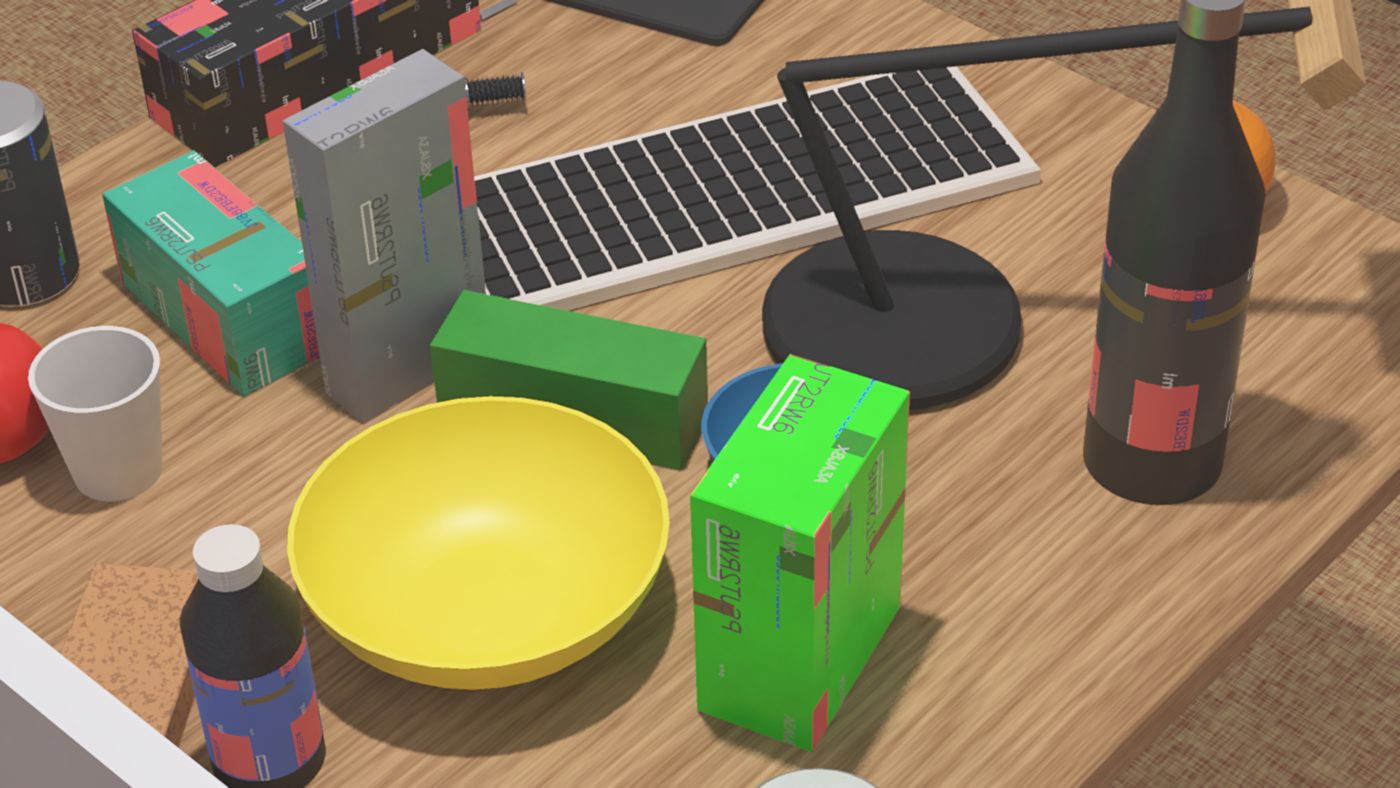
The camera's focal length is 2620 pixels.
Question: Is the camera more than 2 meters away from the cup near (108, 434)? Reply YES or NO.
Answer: NO

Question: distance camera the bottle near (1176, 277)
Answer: 1.30 meters

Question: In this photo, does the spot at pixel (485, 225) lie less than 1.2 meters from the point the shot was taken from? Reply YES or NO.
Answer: NO

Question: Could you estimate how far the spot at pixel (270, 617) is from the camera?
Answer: 1.20 meters

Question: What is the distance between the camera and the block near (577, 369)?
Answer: 1.41 meters

